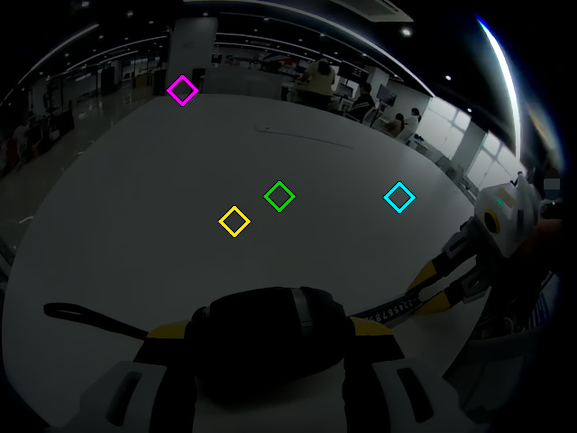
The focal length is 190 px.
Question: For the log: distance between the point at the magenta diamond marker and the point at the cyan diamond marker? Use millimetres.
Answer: Around 4876 mm, point to point.

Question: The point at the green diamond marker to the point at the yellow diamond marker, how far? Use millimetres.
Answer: It comes to 74 mm.

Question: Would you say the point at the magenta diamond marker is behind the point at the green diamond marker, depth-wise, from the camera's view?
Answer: Yep

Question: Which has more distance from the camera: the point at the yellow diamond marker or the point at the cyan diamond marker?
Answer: Probably the point at the cyan diamond marker.

